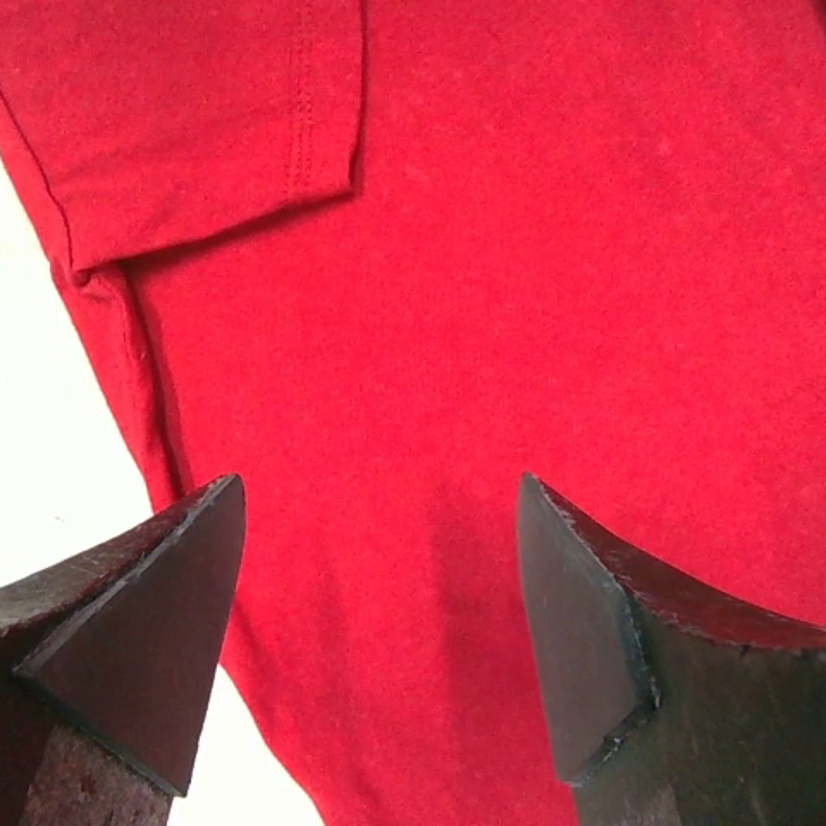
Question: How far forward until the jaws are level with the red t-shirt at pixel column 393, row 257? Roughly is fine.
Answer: 4 in

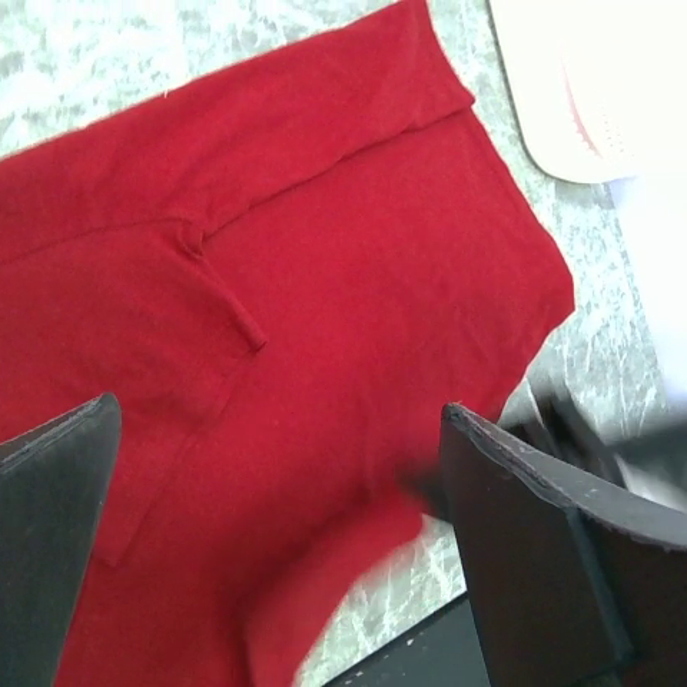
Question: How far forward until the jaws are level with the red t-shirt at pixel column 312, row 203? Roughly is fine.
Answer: 12 in

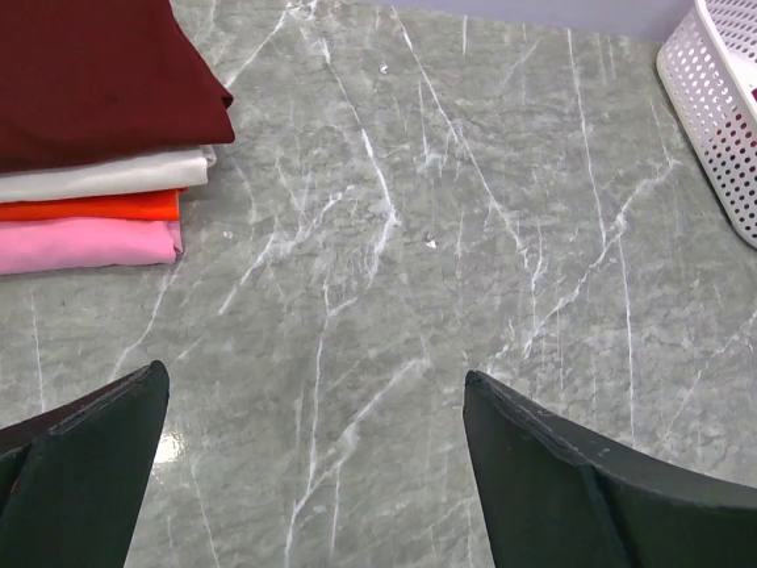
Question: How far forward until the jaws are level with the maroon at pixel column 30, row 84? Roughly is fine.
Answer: 8 in

